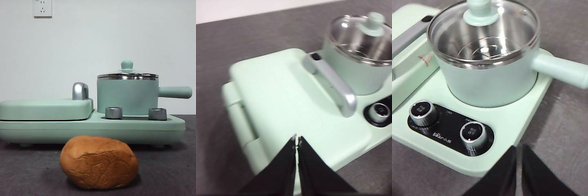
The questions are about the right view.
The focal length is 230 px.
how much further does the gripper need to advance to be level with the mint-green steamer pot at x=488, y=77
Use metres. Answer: The mint-green steamer pot at x=488, y=77: 0.182 m.
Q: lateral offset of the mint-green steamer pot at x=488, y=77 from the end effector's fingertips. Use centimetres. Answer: Approximately 3.9 cm left.
